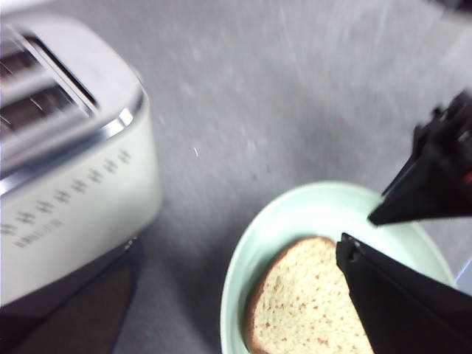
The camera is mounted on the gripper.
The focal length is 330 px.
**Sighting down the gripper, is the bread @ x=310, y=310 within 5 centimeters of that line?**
No.

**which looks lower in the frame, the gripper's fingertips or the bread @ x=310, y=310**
The bread @ x=310, y=310 is lower in the frame.

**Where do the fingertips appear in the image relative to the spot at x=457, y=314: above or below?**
The fingertips appear above the spot at x=457, y=314 in the image.

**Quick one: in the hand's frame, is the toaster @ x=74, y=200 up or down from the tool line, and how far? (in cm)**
Move the gripper 3.4 centimeters down.

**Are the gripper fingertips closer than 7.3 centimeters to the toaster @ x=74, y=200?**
No.

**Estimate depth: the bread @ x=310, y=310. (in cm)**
Its depth is about 25.2 centimeters.

